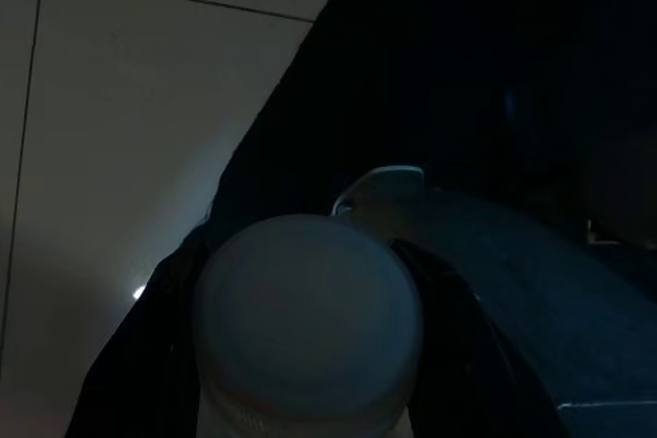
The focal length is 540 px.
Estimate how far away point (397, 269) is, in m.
0.086
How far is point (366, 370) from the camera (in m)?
0.077
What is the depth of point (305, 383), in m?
0.077
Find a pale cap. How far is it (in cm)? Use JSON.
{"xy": [306, 322], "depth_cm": 8.1}
